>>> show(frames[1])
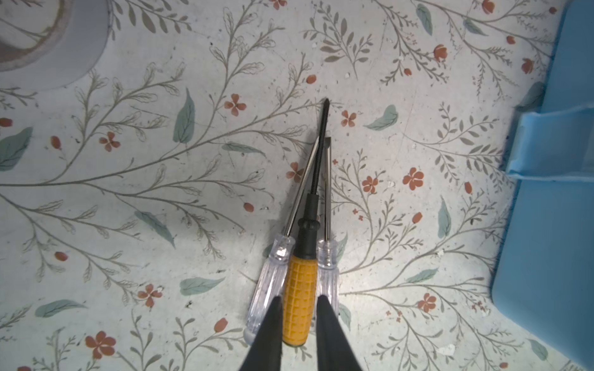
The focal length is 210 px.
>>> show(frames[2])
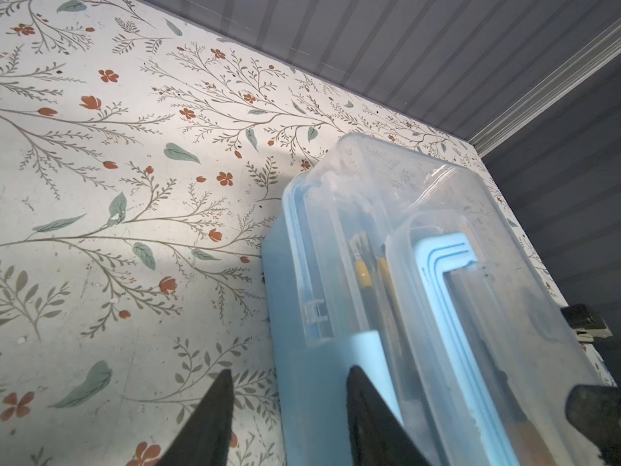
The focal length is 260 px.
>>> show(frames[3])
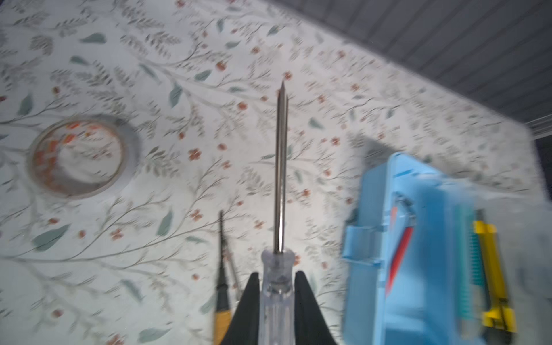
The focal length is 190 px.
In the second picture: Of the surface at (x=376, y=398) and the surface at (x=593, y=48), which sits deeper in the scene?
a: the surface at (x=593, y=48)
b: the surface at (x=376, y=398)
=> a
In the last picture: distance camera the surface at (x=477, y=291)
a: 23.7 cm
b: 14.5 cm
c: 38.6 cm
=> a
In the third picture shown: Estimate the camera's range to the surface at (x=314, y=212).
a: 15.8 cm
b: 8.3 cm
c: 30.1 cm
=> c
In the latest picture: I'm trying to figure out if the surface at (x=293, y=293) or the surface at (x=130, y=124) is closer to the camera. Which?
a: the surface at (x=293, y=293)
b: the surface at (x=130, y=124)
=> a
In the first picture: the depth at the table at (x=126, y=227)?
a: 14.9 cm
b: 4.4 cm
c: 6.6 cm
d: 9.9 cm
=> a
